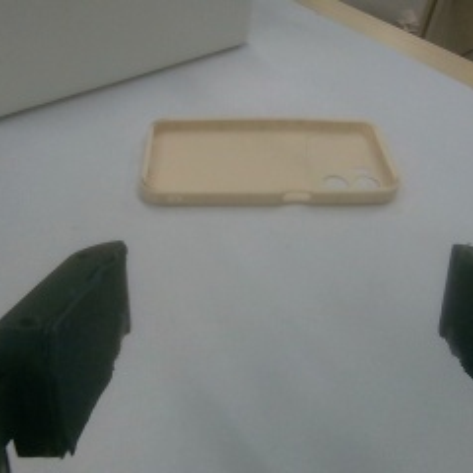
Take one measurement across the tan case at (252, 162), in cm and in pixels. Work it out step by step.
Physical size: about 17.0 cm
Edge pixels: (142, 162), (391, 162)
Apparent size = 391 - 142 = 249 px
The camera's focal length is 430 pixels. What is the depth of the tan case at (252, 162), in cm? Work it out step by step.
Depth = focal length * physical size / apparent size = 430 * 17.0 / 249 = 29.4 cm
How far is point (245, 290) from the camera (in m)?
0.229
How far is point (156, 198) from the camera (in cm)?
26.7
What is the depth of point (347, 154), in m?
0.308
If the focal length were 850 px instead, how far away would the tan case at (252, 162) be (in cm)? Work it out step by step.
Depth = focal length * physical size / apparent size = 850 * 17.0 / 249 = 58.0 cm
